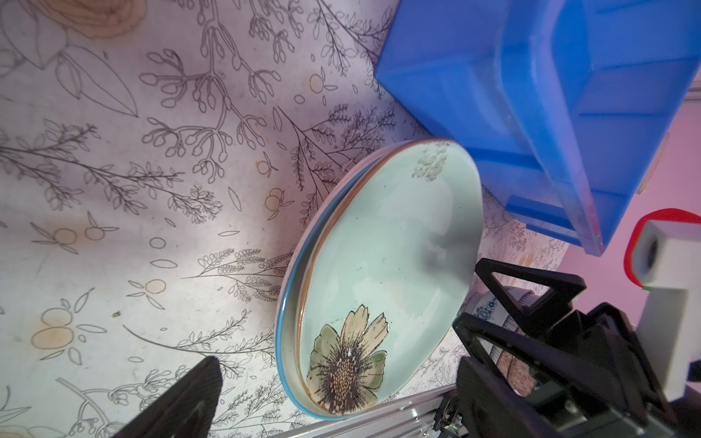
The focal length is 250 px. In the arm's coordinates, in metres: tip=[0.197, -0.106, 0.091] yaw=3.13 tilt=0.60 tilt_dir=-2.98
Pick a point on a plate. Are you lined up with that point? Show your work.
Plate: pixel (388, 276)
Where the gripper would land if lowered vertically: (296, 315)
Offset right in the image ≈ 0.084 m
Offset up in the image ≈ -0.016 m, ignoring height (the point only appears above the landing spot because of the viewpoint)
Image right, in the arm's axes = (cos(yaw), sin(yaw)) = (cos(3.13), sin(3.13)) = (-1.000, 0.012)
Image up, in the arm's axes = (-sin(yaw), cos(yaw)) = (-0.012, -1.000)
Move = offset right × image right + offset up × image up = 0.084 × (-1.000, 0.012) + (-0.016) × (-0.012, -1.000) = (-0.084, 0.017) m
New position = tip + move = (0.197, -0.106) + (-0.084, 0.017) = (0.113, -0.089) m
Length of the move = √((-0.084)² + 0.017²) = 0.086 m
Lined up (within 0.02 m)? 0.086 ≥ 0.02, so no
